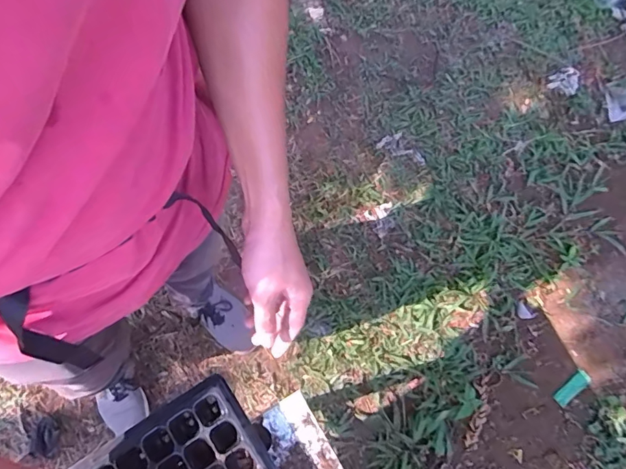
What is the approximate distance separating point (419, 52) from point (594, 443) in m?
1.17

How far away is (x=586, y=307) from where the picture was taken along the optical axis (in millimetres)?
1204

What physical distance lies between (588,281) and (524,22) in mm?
846

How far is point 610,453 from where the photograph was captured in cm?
106.3

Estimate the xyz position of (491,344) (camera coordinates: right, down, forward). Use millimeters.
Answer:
(446, 278, 1211)

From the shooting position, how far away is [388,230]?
1333mm

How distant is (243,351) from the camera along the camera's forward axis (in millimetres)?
1195

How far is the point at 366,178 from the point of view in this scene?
1388 millimetres

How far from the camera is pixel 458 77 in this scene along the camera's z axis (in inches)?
58.39

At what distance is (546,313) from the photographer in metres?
1.22

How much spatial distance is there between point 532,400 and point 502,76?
93.1 cm

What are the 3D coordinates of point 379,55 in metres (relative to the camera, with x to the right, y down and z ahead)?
(0.212, -0.576, 1.521)

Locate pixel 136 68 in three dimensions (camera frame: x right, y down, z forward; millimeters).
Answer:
(-93, -87, 240)

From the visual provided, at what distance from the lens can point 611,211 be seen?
4.212 ft

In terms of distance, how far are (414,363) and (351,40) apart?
1028 mm

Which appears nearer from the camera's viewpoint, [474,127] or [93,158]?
[93,158]

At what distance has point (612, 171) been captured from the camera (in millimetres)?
1362

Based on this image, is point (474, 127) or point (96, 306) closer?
point (96, 306)

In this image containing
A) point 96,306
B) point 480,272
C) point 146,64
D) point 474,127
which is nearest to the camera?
point 146,64

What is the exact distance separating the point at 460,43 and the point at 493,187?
0.51 m

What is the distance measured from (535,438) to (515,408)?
7.1cm

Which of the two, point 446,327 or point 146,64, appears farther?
point 446,327

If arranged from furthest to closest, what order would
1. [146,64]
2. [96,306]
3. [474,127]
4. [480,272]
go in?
[474,127] > [480,272] > [96,306] > [146,64]
